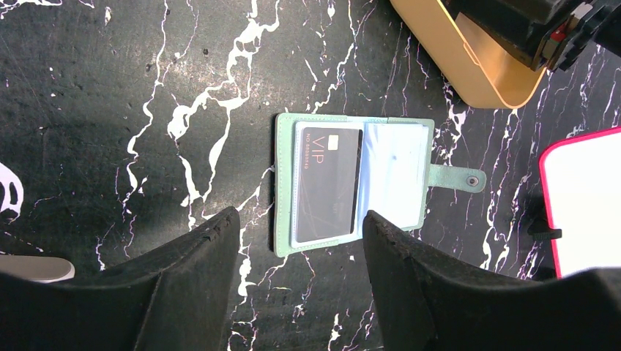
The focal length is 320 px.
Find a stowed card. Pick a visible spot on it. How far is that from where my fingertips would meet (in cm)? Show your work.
Where the fingertips would meet: pixel (299, 216), depth: about 14.9 cm
Stowed card: pixel (329, 144), depth: about 23.3 cm
Forward = object depth - fingertip depth = 23.3 - 14.9 = 8.4 cm
Right of the fingertips: about 2.0 cm
Down from the fingertips: about -4.3 cm
Straight-line distance = sqrt(forward^2 + right^2 + down^2) = sqrt(8.4^2 + 2.0^2 + (-4.3)^2) = 9.6 cm
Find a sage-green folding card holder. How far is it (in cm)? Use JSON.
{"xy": [458, 178], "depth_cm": 29.6}
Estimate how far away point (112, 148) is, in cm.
17.4
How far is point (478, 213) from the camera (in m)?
0.362
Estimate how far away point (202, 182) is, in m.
0.202
